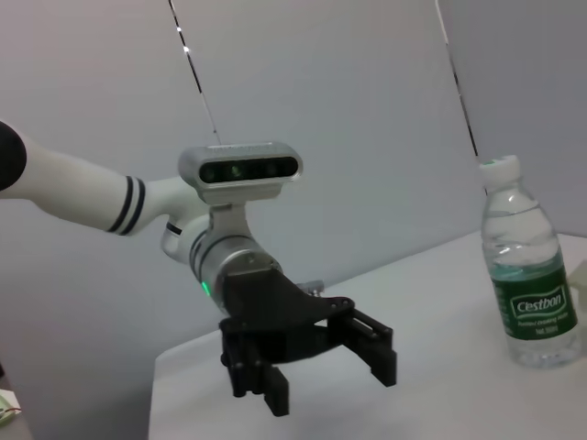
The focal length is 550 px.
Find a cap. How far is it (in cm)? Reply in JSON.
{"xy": [500, 171], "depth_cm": 45.5}
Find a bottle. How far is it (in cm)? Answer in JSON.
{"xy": [523, 254], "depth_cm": 45.6}
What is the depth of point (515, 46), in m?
0.77
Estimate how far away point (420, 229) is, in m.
0.95
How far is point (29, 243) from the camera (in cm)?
82.1
